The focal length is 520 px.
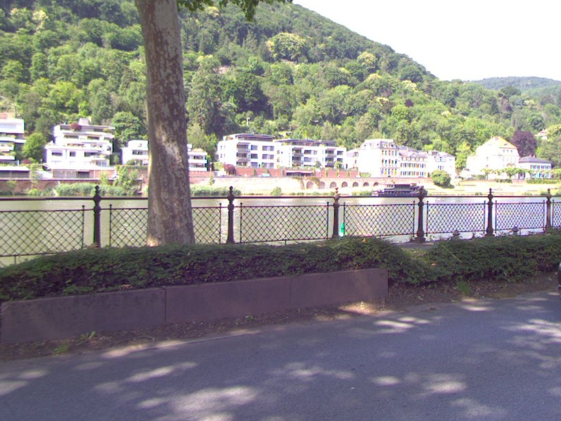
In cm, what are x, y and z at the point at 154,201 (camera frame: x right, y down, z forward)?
(-178, -13, 742)

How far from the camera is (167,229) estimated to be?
7481mm

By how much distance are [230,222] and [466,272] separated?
182 inches

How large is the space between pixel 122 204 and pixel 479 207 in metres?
9.18

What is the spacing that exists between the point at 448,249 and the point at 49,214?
653 centimetres

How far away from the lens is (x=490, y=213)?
13950mm

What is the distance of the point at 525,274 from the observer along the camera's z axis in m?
8.37

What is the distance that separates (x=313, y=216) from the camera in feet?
36.8

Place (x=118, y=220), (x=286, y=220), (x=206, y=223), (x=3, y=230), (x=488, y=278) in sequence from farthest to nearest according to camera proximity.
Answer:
(x=286, y=220) → (x=206, y=223) → (x=118, y=220) → (x=3, y=230) → (x=488, y=278)

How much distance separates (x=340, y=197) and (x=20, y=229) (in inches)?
247

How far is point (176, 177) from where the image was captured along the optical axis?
24.6ft

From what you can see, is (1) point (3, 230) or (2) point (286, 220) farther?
(2) point (286, 220)

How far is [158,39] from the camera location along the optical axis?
23.8 ft

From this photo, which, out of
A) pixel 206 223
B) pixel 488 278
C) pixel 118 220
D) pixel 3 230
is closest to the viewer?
pixel 488 278

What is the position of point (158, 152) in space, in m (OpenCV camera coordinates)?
(-1.72, -0.80, 7.44)

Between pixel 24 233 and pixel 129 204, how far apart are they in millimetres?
1721

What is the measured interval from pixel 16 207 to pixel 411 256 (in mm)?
6228

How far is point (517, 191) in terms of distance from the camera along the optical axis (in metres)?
14.5

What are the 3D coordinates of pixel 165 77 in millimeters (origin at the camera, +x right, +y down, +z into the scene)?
(-1630, -1813, 7348)

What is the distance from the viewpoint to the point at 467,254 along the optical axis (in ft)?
25.2

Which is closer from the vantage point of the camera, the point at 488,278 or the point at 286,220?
the point at 488,278

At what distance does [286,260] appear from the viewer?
6317 mm
